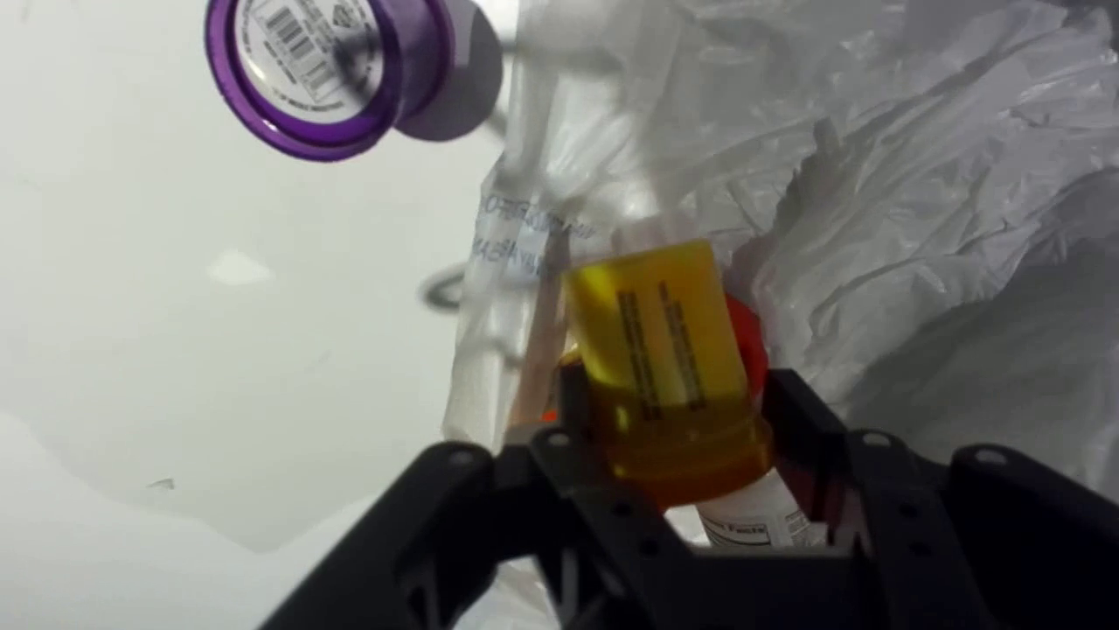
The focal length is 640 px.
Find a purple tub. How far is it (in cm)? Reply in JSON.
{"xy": [305, 60], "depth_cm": 14.9}
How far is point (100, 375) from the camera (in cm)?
27.8
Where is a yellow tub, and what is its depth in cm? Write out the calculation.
Pixel: (669, 350)
Opposite edges: (623, 256), (697, 501)
Apparent size = √((697 - 623)² + (501 - 256)²) = 256 px
Physical size ≈ 6.0 cm
Distance = focal length · physical size / apparent size = 640 · 6.0 / 256 = 15.0 cm
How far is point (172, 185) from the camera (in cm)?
23.0
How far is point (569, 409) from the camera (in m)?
0.140
